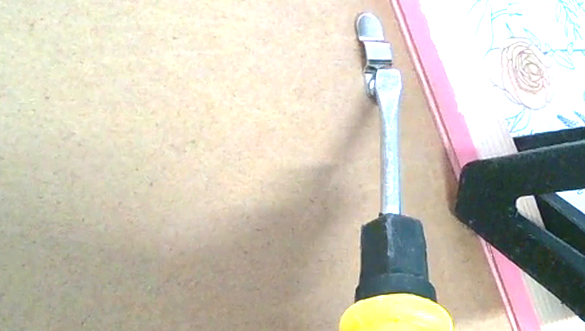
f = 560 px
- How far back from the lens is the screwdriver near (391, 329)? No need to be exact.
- 8 centimeters
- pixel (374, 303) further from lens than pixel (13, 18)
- No
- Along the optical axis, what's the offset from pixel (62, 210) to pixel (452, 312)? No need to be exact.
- 4 centimeters
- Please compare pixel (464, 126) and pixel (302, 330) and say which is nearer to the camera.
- Pixel (302, 330)
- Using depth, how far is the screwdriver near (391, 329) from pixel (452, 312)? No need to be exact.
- 6 centimeters
